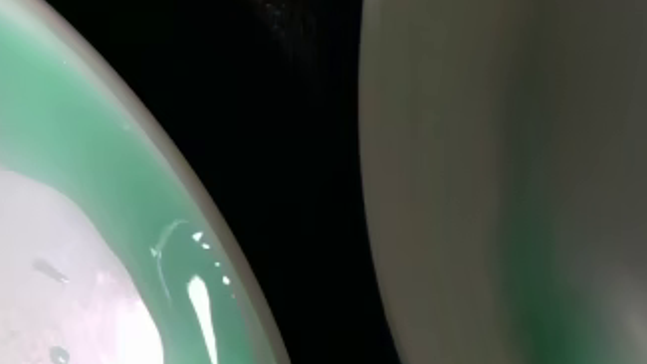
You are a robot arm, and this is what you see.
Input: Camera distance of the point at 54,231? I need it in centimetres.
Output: It's roughly 9.0 centimetres from the lens.
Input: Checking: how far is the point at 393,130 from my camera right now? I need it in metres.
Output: I'd estimate 0.073 metres.
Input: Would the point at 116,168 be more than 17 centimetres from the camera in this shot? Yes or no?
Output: No
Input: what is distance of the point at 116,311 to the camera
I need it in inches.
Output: 3.6 inches or so.
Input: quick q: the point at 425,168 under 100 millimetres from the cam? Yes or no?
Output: Yes
